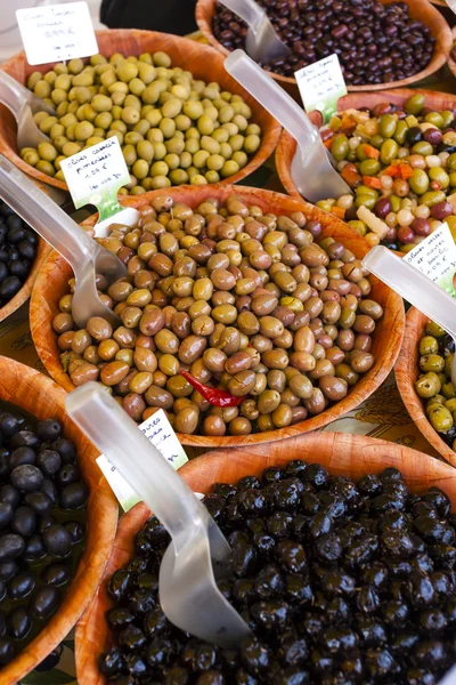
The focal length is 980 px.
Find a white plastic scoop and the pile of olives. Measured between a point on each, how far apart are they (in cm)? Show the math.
White plastic scoop: pixel (174, 515), depth ≈ 73.6 cm
Pile of olives: pixel (226, 319), depth ≈ 98.5 cm
Offset across the image ≈ 15.7 cm
Depth offset = 98.5 - 73.6 = 24.9 cm
Total distance = √(offset across the image² + depth offset²) = √(15.7² + 24.9²) = 29.4 cm
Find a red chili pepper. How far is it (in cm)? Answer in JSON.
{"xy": [212, 393], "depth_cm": 96.4}
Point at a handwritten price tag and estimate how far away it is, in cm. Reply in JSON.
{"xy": [163, 446], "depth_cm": 91.6}
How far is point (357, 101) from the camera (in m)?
1.33
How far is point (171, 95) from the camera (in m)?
1.26
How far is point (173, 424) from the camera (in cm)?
95.5
